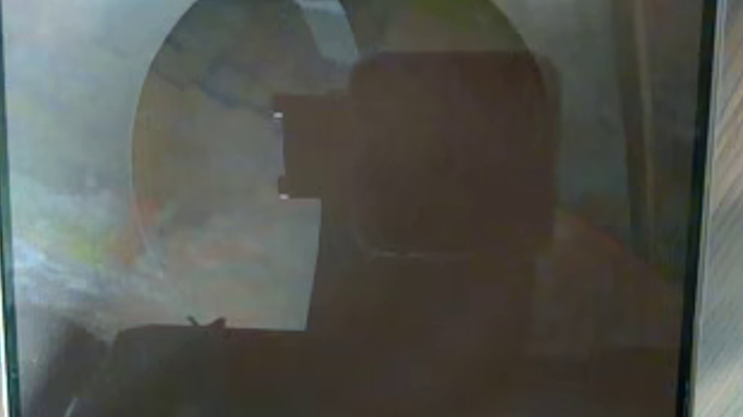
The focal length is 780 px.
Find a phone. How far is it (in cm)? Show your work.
Position in the image: (351, 49)
Endpoints: (1, 272), (696, 272)
Span in pixels = 696 - 1 = 695 px
True span ~ 8.0 cm
Depth = focal length * true span / span in pixels = 780 * 8.0 / 695 = 9.0 cm
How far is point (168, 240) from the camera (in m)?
0.090
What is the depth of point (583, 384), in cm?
8.9
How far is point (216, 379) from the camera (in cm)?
9.1
